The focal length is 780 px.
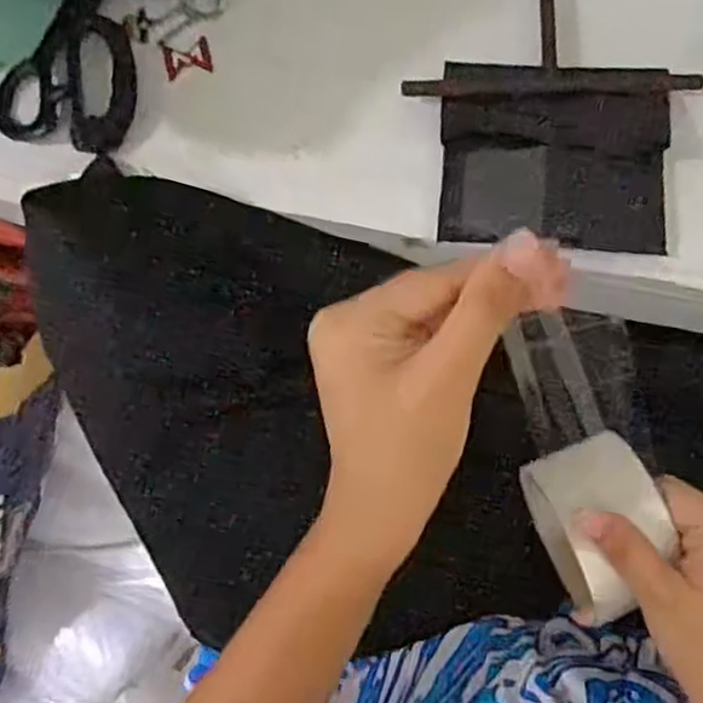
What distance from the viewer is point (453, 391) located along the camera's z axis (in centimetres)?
26.9

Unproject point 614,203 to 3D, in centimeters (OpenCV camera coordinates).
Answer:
(15.4, -8.6, 44.4)

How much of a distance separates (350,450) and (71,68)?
15.03 inches

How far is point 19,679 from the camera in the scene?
114.4 cm

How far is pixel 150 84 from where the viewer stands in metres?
0.530

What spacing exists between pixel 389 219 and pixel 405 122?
6.6 cm

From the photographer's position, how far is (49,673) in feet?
3.783

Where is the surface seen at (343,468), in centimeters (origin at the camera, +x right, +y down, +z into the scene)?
(-0.2, 4.2, 28.1)

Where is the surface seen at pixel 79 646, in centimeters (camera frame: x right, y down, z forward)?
(-38.4, 42.5, 116.3)

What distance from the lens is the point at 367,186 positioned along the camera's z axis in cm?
47.8

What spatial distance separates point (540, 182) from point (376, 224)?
3.91 inches

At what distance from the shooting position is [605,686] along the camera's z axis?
14.15 inches

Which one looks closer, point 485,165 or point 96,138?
point 485,165

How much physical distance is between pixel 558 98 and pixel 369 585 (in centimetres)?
32.0

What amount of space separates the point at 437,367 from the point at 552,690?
191 millimetres

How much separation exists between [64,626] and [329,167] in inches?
36.84

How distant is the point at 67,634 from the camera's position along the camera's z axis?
1.163 meters

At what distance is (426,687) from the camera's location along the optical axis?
0.381m

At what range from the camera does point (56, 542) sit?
46.49 inches
